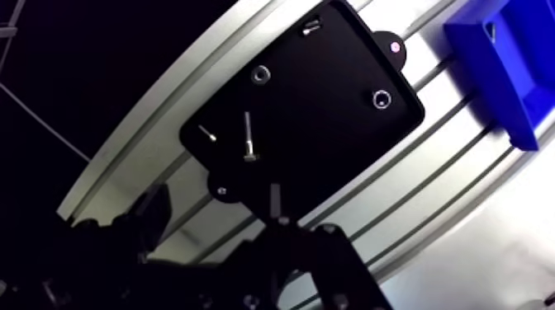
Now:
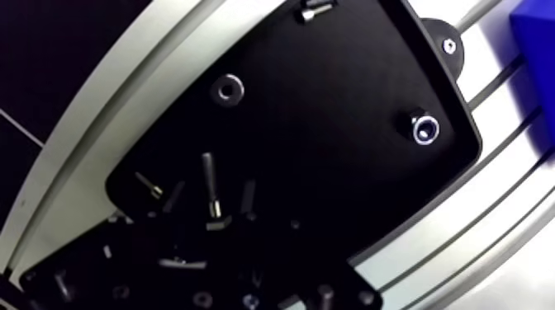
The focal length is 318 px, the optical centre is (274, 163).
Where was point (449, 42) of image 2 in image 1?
[395, 45]
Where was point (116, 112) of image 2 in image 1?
[187, 88]
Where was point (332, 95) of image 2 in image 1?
[321, 79]
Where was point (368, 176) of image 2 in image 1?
[347, 131]
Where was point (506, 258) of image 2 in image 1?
[469, 211]
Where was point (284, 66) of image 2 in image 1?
[293, 61]
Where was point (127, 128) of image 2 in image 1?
[195, 98]
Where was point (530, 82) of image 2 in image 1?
[465, 70]
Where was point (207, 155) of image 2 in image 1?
[246, 113]
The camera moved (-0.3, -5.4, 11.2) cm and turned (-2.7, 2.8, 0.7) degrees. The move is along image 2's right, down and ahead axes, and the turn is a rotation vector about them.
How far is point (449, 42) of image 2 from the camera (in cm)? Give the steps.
Same point in image 1: (395, 45)
Lens distortion: too large to triangulate
Estimated depth: about 15.1 cm
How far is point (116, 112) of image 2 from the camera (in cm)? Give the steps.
Same point in image 1: (187, 88)
Lens distortion: too large to triangulate
Estimated depth: about 17.5 cm
